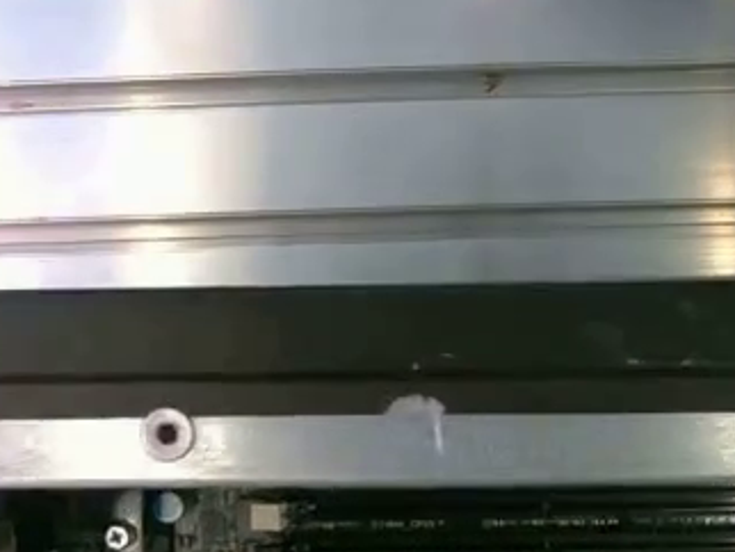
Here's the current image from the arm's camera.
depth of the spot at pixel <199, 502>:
9.1 inches
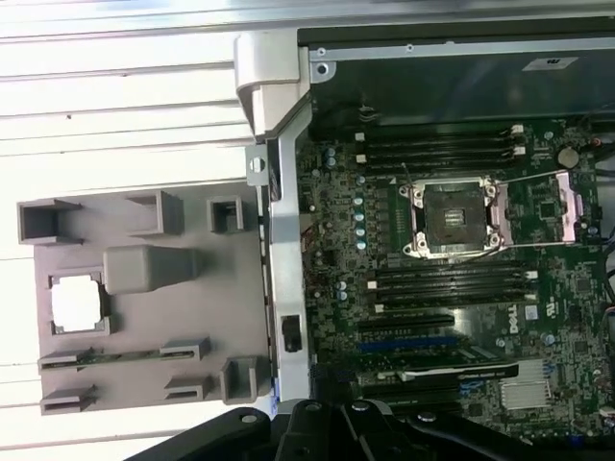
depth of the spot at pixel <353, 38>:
8.3 inches
